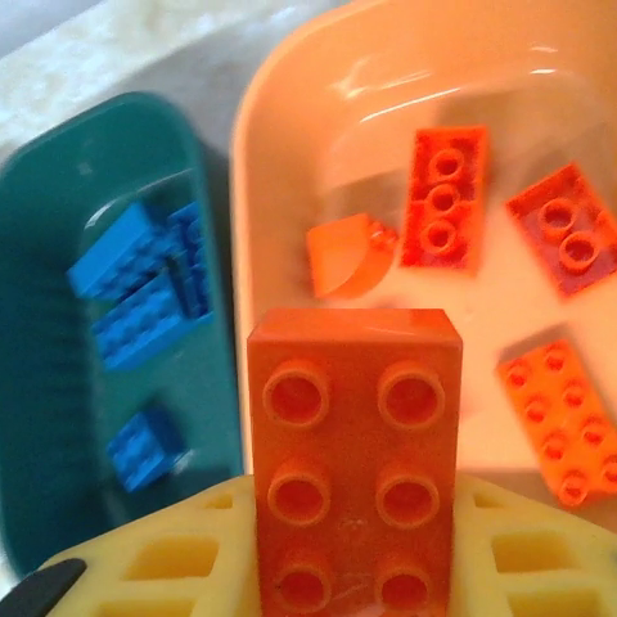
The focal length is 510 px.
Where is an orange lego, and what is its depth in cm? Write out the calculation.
Location: (355, 388)
Endpoints: (255, 462), (454, 462)
Size in pixels = 454 − 255 = 199 px
Actual size ≈ 2.9 cm
Distance from the camera = focal length × actual size / size in pixels = 510 × 2.9 / 199 = 7.4 cm
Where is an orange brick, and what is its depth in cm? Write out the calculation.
Location: (446, 196)
Endpoints: (438, 266), (452, 128)
Size in pixels = √((452 − 438)² + (266 − 128)²) = 139 px
Actual size ≈ 6.0 cm
Distance from the camera = focal length × actual size / size in pixels = 510 × 6.0 / 139 = 22.0 cm
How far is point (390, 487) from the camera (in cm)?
7.1
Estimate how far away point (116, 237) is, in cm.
28.7
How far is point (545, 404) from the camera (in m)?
0.206
